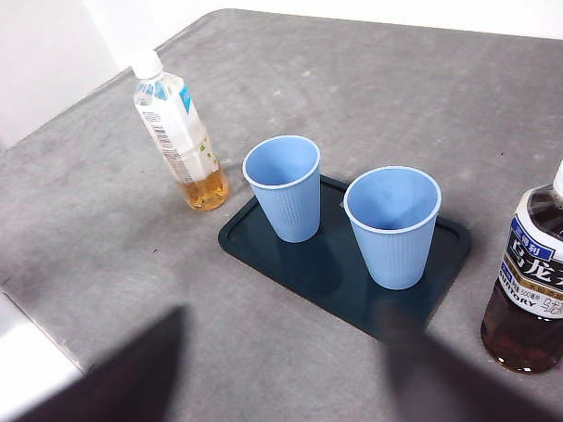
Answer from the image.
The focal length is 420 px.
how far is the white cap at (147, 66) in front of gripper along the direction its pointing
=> 0.373 m.
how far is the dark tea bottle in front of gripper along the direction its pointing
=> 0.154 m.
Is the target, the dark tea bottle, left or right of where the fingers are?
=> Right.
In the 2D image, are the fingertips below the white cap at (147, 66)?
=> Yes.
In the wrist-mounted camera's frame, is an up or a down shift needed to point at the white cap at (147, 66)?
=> Up.
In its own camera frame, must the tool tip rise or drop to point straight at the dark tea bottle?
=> Down.
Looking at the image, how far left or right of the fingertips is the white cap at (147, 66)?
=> Left by 0.141 m.
